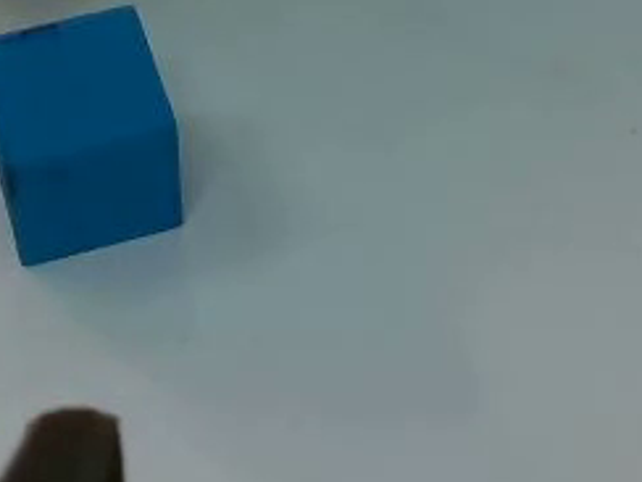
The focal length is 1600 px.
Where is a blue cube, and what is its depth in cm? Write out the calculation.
Location: (74, 98)
Edges: (55, 21), (110, 243)
Span in the image = √((110 - 55)² + (243 - 21)²) = 229 px
Physical span ≈ 6.7 cm
Distance = focal length · physical span / span in the image = 1600 · 6.7 / 229 = 46.8 cm
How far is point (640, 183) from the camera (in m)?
0.484
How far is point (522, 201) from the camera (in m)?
0.481
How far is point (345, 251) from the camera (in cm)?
47.2
